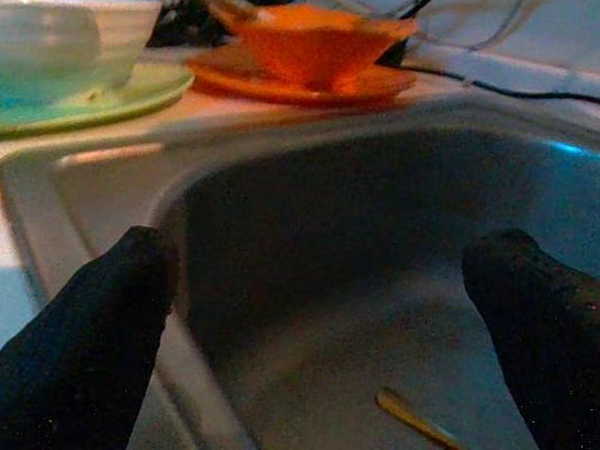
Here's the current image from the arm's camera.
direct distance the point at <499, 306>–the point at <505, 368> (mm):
12
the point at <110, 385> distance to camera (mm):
67
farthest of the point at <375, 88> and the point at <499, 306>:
point at <375, 88>
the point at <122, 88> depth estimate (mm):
322
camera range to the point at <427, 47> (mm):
525
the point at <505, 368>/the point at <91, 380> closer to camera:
point at <91, 380>
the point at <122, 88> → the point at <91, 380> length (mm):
305
